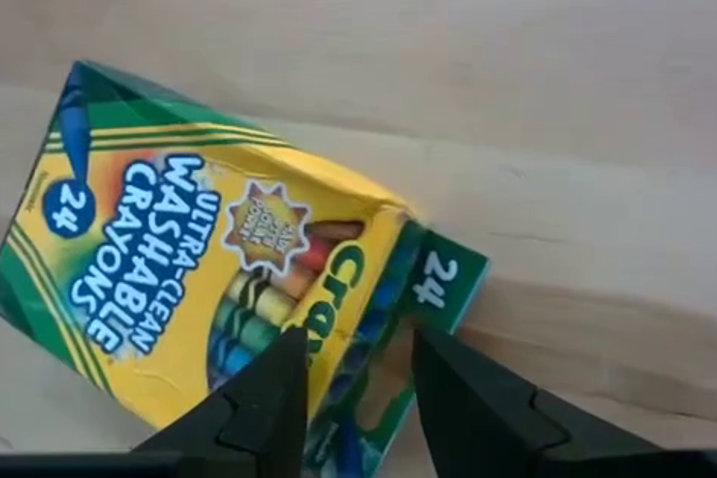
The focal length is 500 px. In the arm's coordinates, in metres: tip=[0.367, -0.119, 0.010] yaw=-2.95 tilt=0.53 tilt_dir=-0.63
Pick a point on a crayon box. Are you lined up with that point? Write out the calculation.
Crayon box: at (213, 260)
Going straight down, the gripper lands at: (371, 354)
Error right in the image ≈ -0.035 m
Error up in the image ≈ 0.020 m
Image right, in the arm's axes = (cos(yaw), sin(yaw)) = (cos(-2.95), sin(-2.95)) = (-0.982, -0.190)
Image up, in the arm's axes = (-sin(yaw), cos(yaw)) = (0.190, -0.982)
Move = error right × image right + error up × image up = -0.035 × (-0.982, -0.190) + 0.020 × (0.190, -0.982) = (0.038, -0.013) m
New position = tip + move = (0.367, -0.119) + (0.038, -0.013) = (0.405, -0.132) m
Distance to move = √(0.038² + (-0.013)²) = 0.040 m
Lined up (within 0.02 m)? 0.040 ≥ 0.02, so no
